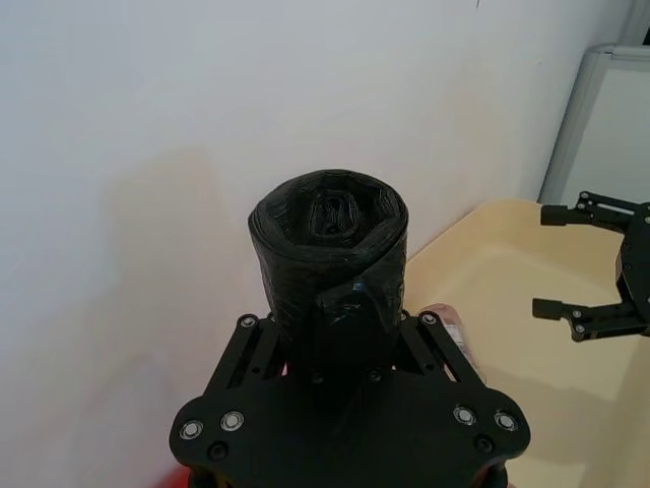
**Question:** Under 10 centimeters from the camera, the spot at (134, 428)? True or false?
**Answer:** false

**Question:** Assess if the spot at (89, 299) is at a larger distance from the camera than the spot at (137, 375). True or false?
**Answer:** false

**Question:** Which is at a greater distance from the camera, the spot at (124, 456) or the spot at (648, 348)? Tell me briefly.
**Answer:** That's the spot at (648, 348).

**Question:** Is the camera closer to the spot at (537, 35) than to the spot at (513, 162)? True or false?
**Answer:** true

